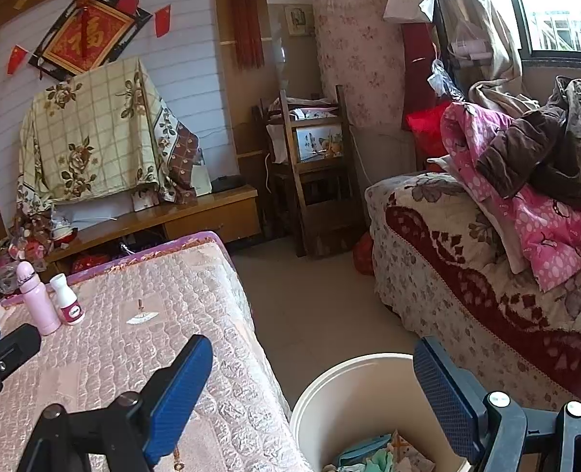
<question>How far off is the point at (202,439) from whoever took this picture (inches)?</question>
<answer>Approximately 10.0 inches.</answer>
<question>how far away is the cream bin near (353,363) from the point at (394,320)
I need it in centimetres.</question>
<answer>Approximately 67.3 centimetres.</answer>
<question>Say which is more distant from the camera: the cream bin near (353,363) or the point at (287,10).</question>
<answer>The point at (287,10).</answer>
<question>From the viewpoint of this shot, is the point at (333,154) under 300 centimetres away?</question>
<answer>Yes.</answer>
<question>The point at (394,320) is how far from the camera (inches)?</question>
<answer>Approximately 40.3 inches.</answer>
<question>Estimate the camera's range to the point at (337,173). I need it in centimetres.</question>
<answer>Approximately 161.8 centimetres.</answer>
